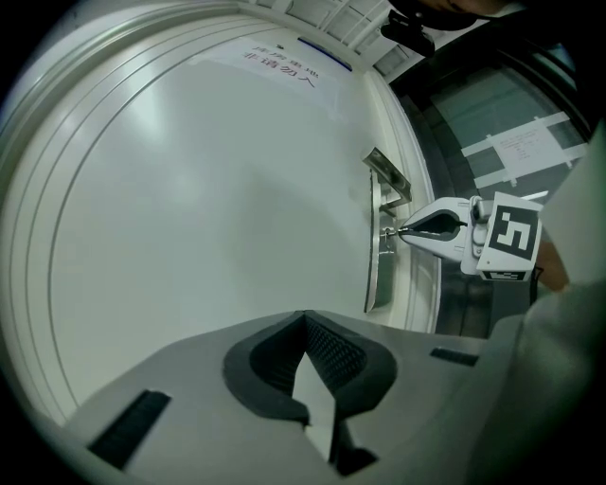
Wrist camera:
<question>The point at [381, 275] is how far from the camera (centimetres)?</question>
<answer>Estimated at 22.0 cm.</answer>
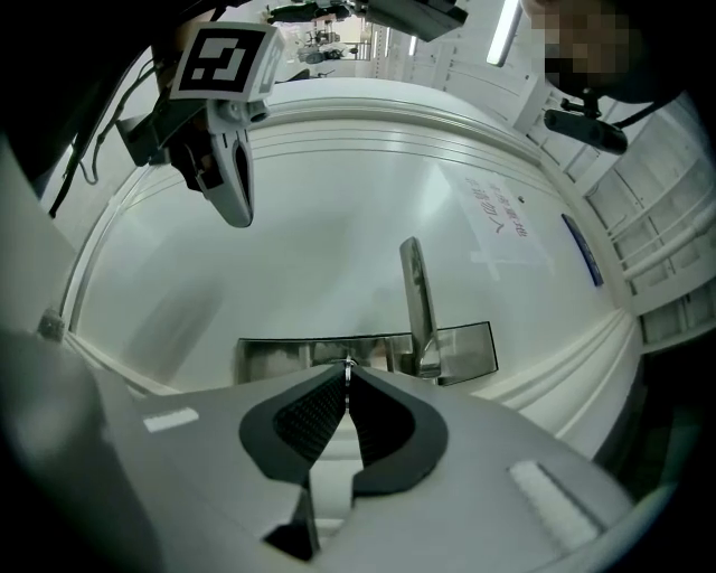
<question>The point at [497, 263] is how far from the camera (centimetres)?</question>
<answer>Estimated at 24.3 cm.</answer>
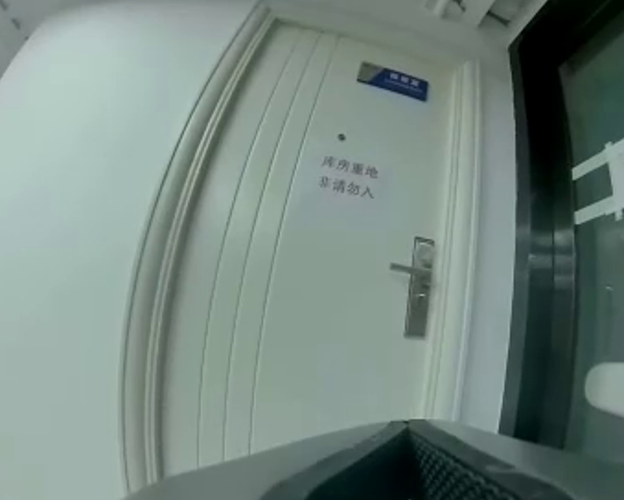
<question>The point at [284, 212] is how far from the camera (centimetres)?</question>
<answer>Estimated at 91.9 cm.</answer>
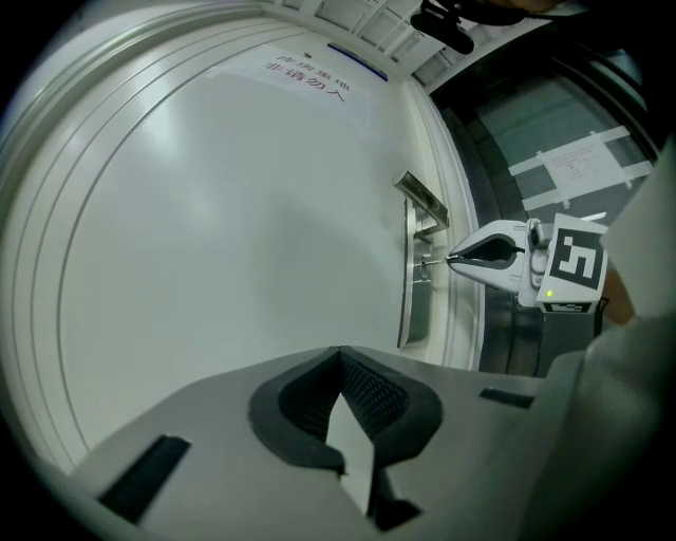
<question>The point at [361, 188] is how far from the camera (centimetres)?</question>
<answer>Estimated at 22.0 cm.</answer>
